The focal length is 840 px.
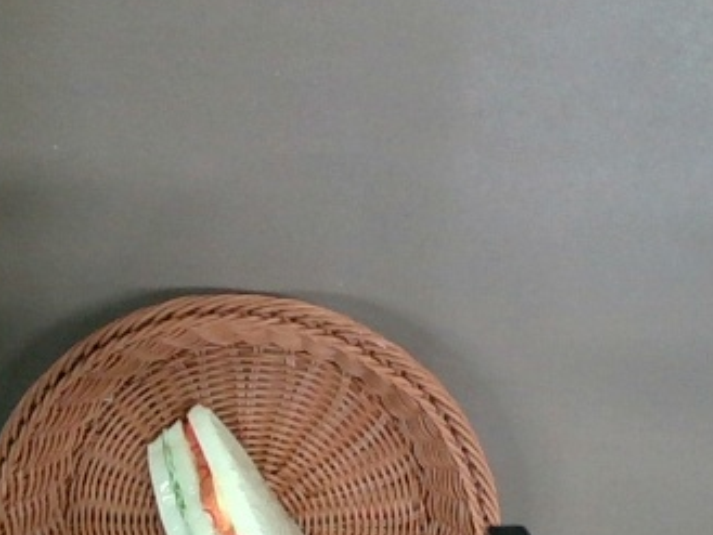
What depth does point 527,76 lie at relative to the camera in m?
0.48

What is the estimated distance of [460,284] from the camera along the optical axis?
503 mm

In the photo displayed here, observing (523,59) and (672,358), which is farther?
(672,358)

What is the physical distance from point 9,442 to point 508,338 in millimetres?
290

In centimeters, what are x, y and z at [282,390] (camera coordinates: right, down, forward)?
(-4.3, 7.3, 49.6)

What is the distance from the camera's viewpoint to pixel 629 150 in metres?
0.49

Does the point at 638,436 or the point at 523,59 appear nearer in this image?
the point at 523,59

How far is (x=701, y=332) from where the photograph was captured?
51.2 cm

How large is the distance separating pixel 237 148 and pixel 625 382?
0.27 meters

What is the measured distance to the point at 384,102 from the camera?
483 mm

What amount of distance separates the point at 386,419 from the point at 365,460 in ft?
0.09

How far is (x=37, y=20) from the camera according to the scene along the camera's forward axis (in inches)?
18.49

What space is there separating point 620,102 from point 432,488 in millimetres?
253

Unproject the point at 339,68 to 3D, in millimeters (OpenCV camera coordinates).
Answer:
(-10, -114, 479)

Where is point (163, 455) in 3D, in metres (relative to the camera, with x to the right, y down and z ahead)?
(-0.109, 0.106, 0.475)

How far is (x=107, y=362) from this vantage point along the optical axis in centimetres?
45.7

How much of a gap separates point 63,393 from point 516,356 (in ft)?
0.86

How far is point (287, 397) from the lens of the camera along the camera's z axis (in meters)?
0.50

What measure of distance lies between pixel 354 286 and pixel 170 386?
123 mm

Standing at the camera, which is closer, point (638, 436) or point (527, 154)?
point (527, 154)

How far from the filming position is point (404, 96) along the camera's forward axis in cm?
48.3
